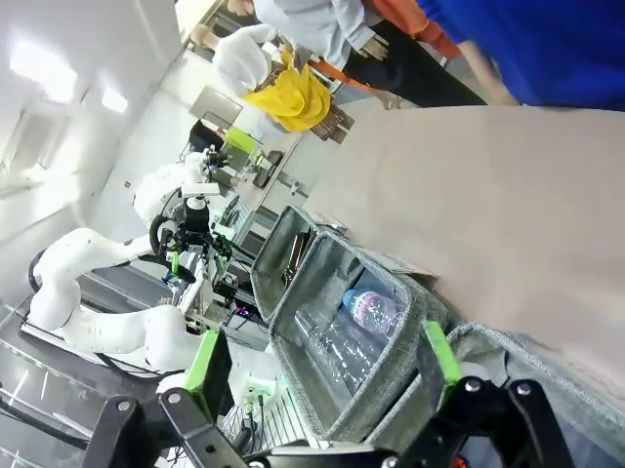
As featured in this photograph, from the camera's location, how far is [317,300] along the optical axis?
0.628 m

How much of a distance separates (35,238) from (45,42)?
2.143 m

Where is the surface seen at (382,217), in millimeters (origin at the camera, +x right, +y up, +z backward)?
(130, 44, -664)

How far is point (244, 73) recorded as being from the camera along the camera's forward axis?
2173 millimetres

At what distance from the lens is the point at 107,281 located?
3818mm

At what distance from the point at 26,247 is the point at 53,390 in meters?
1.443

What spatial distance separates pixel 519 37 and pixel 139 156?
545.1cm

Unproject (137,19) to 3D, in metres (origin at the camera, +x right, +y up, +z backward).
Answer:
(-1.726, 2.164, -2.676)

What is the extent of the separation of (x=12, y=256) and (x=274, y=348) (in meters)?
3.338

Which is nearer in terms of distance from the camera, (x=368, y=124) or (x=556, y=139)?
(x=556, y=139)

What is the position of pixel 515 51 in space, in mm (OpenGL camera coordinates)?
(261, 246, -360)

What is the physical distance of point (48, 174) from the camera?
8.556ft

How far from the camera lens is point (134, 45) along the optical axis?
3.008 metres

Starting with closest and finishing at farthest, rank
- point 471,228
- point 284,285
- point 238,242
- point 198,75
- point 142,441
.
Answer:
1. point 142,441
2. point 471,228
3. point 284,285
4. point 238,242
5. point 198,75

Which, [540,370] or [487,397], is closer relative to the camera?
[487,397]

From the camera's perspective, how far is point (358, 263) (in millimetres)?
619

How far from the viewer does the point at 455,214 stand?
497 mm

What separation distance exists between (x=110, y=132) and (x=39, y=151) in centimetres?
171.0

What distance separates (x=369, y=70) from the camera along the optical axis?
1.139 metres

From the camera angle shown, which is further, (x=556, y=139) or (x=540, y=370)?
(x=556, y=139)

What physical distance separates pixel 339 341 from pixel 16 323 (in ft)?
12.019

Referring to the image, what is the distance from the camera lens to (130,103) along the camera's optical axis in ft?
13.010

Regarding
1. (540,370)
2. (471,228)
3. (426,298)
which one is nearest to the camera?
(540,370)
